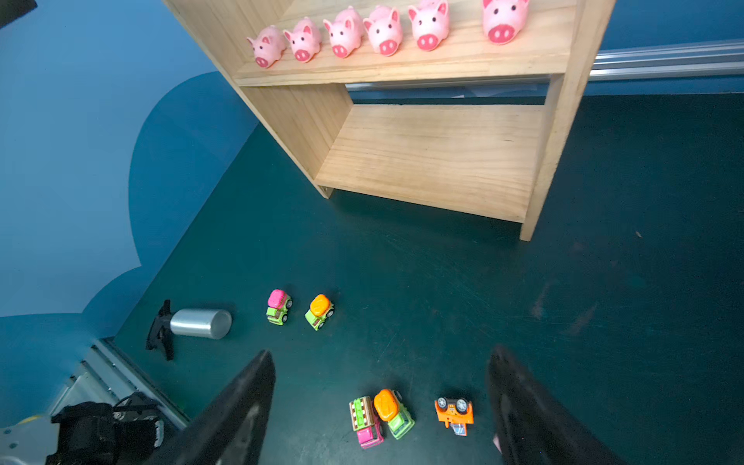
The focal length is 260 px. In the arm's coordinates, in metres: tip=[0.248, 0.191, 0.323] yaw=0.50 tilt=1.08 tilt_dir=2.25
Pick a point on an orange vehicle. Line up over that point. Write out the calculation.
Orange vehicle: pixel (453, 409)
Where the gripper would land: (448, 385)
Error right in the image ≈ 0.005 m
Error up in the image ≈ -0.023 m
Image right, in the arm's axes = (cos(yaw), sin(yaw)) = (cos(0.50), sin(0.50)) = (0.878, 0.479)
Image up, in the arm's axes = (-sin(yaw), cos(yaw)) = (-0.479, 0.878)
Move = error right × image right + error up × image up = 0.005 × (0.878, 0.479) + (-0.023) × (-0.479, 0.878) = (0.015, -0.018) m
Target = tip + move = (0.248, 0.191) + (0.015, -0.018) = (0.263, 0.173) m
Distance to move = √(0.015² + (-0.018)²) = 0.023 m
Lined up before the move (within 0.02 m)? 0.023 ≥ 0.02, so no
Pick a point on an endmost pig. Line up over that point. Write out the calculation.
Endmost pig: pixel (269, 45)
Where the gripper would land: (448, 385)
Error right in the image ≈ -0.126 m
Error up in the image ≈ 0.315 m
Image right, in the arm's axes = (cos(yaw), sin(yaw)) = (cos(0.50), sin(0.50)) = (0.878, 0.479)
Image up, in the arm's axes = (-sin(yaw), cos(yaw)) = (-0.479, 0.878)
Move = error right × image right + error up × image up = -0.126 × (0.878, 0.479) + 0.315 × (-0.479, 0.878) = (-0.262, 0.216) m
Target = tip + move = (0.248, 0.191) + (-0.262, 0.216) = (-0.014, 0.407) m
Distance to move = √((-0.262)² + 0.216²) = 0.340 m
Lined up before the move (within 0.02 m)? 0.340 ≥ 0.02, so no
